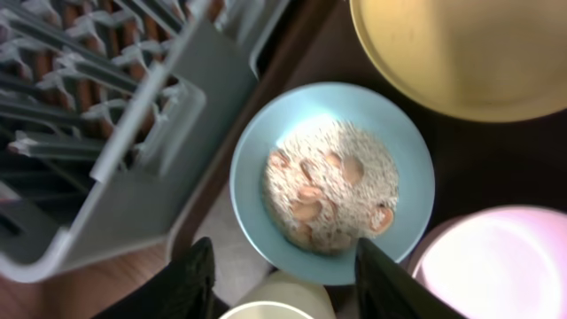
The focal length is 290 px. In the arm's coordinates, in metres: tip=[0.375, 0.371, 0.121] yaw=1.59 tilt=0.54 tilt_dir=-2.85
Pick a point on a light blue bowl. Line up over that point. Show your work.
Light blue bowl: pixel (347, 102)
Going straight down, the gripper lands at: (306, 221)
Offset right in the picture ≈ 0.030 m
Offset up in the picture ≈ 0.078 m
Picture right, in the arm's axes = (cos(yaw), sin(yaw)) = (cos(1.59), sin(1.59)) = (-0.019, 1.000)
Picture up, in the arm's axes = (-sin(yaw), cos(yaw)) = (-1.000, -0.019)
Move = offset right × picture right + offset up × picture up = 0.030 × (-0.019, 1.000) + 0.078 × (-1.000, -0.019) = (-0.079, 0.029) m
Target = tip + move = (0.375, 0.371) + (-0.079, 0.029) = (0.296, 0.400) m
Distance to move = √((-0.079)² + 0.029²) = 0.084 m
Lined up before the move (within 0.02 m)? 0.084 ≥ 0.02, so no
